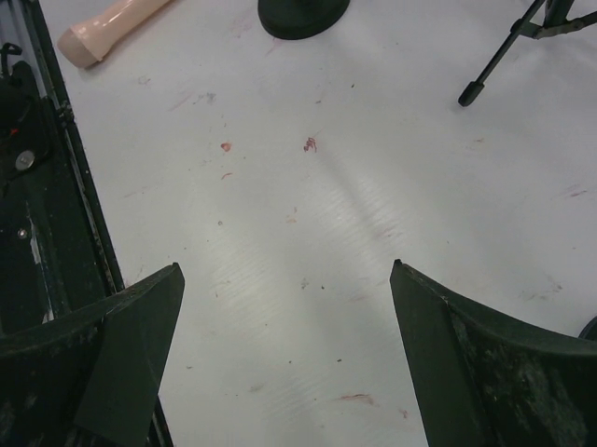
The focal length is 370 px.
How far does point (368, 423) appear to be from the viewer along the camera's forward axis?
27.1 centimetres

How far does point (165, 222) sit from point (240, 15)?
0.276 metres

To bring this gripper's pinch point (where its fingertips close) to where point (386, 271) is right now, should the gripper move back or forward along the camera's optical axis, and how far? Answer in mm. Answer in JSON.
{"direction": "forward", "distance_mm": 155}

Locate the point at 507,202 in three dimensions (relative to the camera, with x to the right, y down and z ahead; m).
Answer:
(0.169, -0.019, 0.296)

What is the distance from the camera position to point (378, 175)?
334mm

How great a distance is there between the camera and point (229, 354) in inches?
12.45

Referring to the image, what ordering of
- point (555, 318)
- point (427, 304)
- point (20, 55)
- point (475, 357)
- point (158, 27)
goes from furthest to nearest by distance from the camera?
point (20, 55)
point (158, 27)
point (555, 318)
point (427, 304)
point (475, 357)

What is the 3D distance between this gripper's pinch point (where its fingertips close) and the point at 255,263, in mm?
193

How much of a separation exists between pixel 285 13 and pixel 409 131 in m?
0.208

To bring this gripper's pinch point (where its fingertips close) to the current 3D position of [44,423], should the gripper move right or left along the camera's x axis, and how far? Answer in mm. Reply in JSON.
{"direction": "left", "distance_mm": 43}

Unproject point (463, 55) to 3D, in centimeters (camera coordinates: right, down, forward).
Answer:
(15.7, -16.5, 35.1)

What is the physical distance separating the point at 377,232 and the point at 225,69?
26.9 centimetres

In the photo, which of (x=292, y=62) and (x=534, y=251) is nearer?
(x=534, y=251)

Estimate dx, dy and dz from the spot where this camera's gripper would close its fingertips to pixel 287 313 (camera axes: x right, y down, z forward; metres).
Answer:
(-0.005, 0.056, 0.166)

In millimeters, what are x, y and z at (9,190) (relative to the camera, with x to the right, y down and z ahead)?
(-367, -44, 455)

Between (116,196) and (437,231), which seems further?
(116,196)

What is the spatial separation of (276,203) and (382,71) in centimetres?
17.3

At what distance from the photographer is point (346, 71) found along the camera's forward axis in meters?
0.381

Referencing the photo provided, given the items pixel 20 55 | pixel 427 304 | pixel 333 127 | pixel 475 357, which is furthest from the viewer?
pixel 20 55

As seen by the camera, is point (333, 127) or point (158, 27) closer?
point (333, 127)

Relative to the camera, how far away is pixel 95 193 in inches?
16.71

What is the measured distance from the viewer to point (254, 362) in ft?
1.012

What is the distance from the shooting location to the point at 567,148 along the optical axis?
29.7cm

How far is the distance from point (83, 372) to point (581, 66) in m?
0.414

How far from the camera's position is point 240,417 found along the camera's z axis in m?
0.297

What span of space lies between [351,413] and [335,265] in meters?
0.115

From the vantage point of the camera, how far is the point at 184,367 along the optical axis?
323 millimetres
